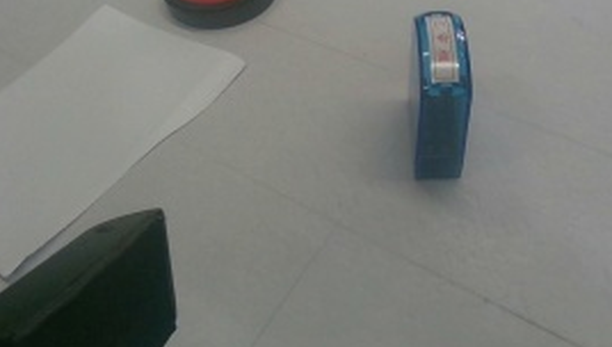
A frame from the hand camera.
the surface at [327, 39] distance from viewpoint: 28.4 centimeters
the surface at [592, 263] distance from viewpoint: 18.5 centimeters
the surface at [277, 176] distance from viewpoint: 23.5 centimeters
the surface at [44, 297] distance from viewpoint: 6.5 centimeters
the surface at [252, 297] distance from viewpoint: 20.2 centimeters
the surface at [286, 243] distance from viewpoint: 21.4 centimeters
